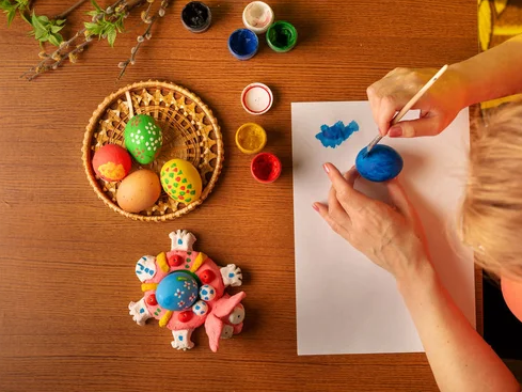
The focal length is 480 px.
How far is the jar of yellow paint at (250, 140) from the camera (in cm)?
84.1
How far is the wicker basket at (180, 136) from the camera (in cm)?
83.4
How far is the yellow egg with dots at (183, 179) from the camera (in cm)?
78.5
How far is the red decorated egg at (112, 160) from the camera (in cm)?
79.0
